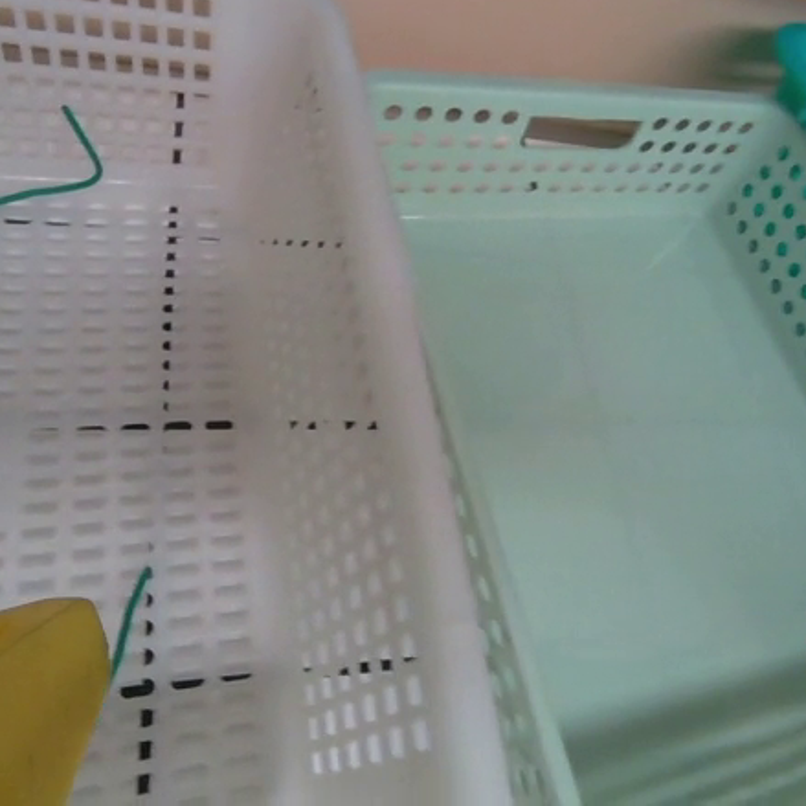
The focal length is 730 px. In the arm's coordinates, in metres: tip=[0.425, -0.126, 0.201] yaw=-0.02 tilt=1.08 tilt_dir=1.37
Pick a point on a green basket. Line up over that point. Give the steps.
Green basket: pixel (639, 458)
Going straight down, the gripper lands at: (287, 769)
Offset right in the picture ~ 0.150 m
Offset up in the picture ~ 0.136 m
Picture right, in the arm's axes = (cos(yaw), sin(yaw)) = (cos(-0.02), sin(-0.02)) = (1.000, -0.020)
Picture up, in the arm's axes = (-sin(yaw), cos(yaw)) = (0.020, 1.000)
Move = offset right * picture right + offset up * picture up = 0.150 * (1.000, -0.020) + 0.136 * (0.020, 1.000) = (0.153, 0.133) m
New position = tip + move = (0.425, -0.126) + (0.153, 0.133) = (0.578, 0.007) m
Distance to move = sqrt(0.153**2 + 0.133**2) = 0.203 m
Lined up already (within 0.02 m)? 0.203 >= 0.02, so no
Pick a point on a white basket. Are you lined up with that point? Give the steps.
White basket: pixel (327, 292)
Going straight down, the gripper lands at: (287, 769)
Offset right in the picture ~ -0.013 m (measured parallel to the ground, though from here the point appears right of the landing spot)
Offset up in the picture ~ 0.144 m
Picture right, in the arm's axes = (cos(yaw), sin(yaw)) = (cos(-0.02), sin(-0.02)) = (1.000, -0.020)
Picture up, in the arm's axes = (-sin(yaw), cos(yaw)) = (0.020, 1.000)
Move = offset right * picture right + offset up * picture up = -0.013 * (1.000, -0.020) + 0.144 * (0.020, 1.000) = (-0.010, 0.144) m
New position = tip + move = (0.425, -0.126) + (-0.010, 0.144) = (0.415, 0.018) m
Distance to move = sqrt((-0.010)**2 + 0.144**2) = 0.144 m
Lined up (within 0.02 m)? 0.144 >= 0.02, so no
